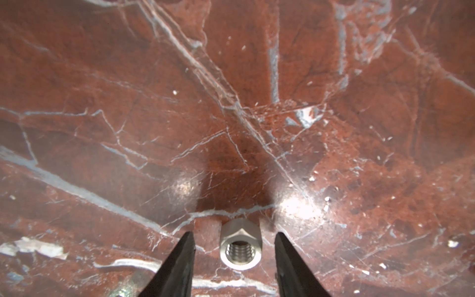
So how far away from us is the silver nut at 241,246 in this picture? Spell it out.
four inches
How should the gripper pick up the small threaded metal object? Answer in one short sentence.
Close the fingers gently on its opposite outer sides and lift it straight up.
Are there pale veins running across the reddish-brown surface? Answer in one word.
Yes
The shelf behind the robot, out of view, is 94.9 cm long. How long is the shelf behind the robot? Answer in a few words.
94.9 cm
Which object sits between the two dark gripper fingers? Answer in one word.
Nut
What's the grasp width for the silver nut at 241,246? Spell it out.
one inch
